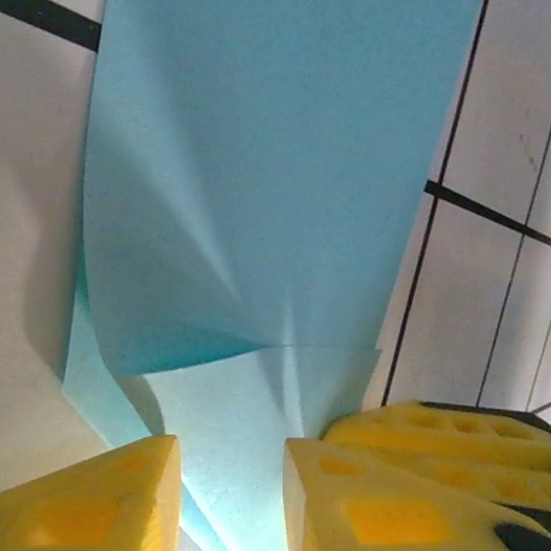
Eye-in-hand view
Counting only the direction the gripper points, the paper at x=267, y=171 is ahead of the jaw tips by 40 mm.
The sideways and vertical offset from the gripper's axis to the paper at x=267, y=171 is 7 mm to the right and 38 mm up.
